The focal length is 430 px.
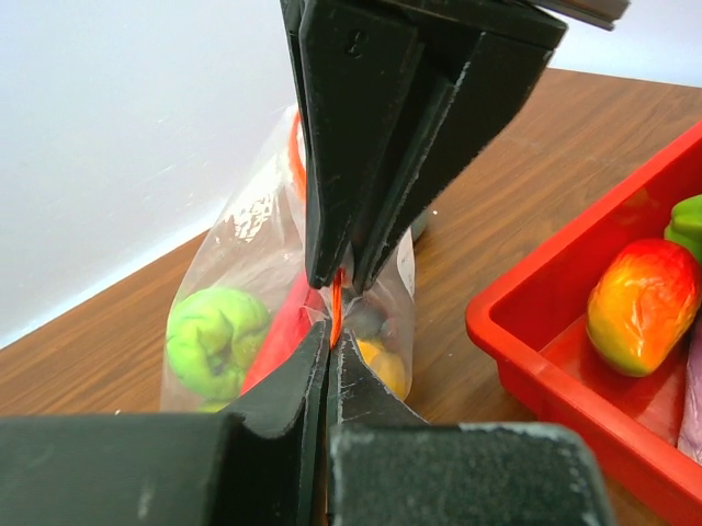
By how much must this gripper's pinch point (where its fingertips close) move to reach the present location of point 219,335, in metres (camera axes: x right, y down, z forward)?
(-0.065, 0.013, 0.079)

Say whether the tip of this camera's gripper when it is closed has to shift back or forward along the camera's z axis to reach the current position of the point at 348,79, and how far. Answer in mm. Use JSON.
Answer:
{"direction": "back", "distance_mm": 61}

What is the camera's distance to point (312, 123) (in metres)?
0.09

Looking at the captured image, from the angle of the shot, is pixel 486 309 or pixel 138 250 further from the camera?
pixel 138 250

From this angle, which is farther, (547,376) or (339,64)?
(547,376)

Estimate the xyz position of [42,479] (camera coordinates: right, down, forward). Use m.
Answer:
(-0.023, 0.015, 0.030)

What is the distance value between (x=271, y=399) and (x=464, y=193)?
421mm

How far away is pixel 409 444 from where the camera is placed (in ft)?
0.11

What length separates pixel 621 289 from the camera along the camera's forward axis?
25.9cm

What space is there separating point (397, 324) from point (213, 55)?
44.1 centimetres

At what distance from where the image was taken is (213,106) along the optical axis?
51.8 centimetres

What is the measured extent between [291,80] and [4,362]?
47.2 cm

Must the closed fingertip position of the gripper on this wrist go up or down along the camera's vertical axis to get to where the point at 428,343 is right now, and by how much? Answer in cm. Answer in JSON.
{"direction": "down", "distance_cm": 3.6}

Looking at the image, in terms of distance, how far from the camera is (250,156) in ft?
1.87

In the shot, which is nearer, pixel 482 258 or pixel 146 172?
pixel 482 258

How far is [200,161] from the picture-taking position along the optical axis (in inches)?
21.18

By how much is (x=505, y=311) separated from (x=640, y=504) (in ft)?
0.40

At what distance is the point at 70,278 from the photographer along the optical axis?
1.678 ft

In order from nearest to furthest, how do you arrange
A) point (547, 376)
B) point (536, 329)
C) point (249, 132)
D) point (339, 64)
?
point (339, 64) < point (547, 376) < point (536, 329) < point (249, 132)

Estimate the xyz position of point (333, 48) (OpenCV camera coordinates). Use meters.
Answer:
(-0.005, -0.042, 0.083)

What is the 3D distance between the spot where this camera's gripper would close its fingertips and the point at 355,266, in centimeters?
2.9

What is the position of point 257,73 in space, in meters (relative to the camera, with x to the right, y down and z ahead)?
(-0.126, -0.240, 0.530)

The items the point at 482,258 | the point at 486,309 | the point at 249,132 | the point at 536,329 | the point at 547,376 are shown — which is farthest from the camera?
the point at 249,132

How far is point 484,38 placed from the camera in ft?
0.28

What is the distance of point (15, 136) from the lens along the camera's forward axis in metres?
0.43

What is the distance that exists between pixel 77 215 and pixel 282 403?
516 mm

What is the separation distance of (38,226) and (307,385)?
0.52 m
